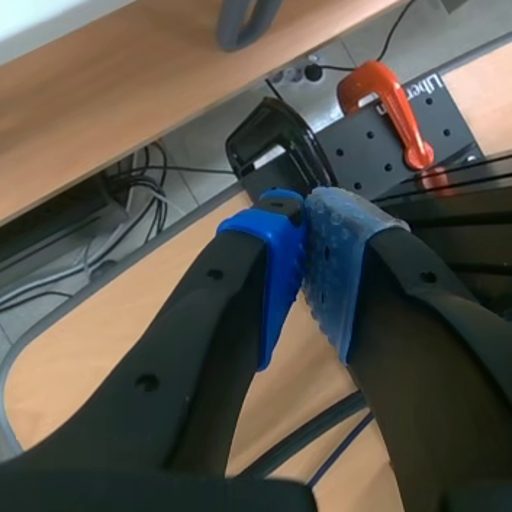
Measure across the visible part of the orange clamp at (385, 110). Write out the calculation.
Real span ~ 10.1 cm
Opposite edges: (349, 74), (432, 157)
Span in the image = sqrt((432 - 349)**2 + (157 - 74)**2) = 117 px
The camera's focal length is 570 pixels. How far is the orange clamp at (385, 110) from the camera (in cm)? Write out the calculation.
Distance from the camera = focal length * real span / span in the image = 570 * 10.1 / 117 = 49.2 cm
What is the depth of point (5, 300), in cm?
115.3
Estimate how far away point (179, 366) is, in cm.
7.1
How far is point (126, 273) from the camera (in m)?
0.43
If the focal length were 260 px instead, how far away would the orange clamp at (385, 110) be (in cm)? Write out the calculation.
Distance from the camera = focal length * real span / span in the image = 260 * 10.1 / 117 = 22.4 cm
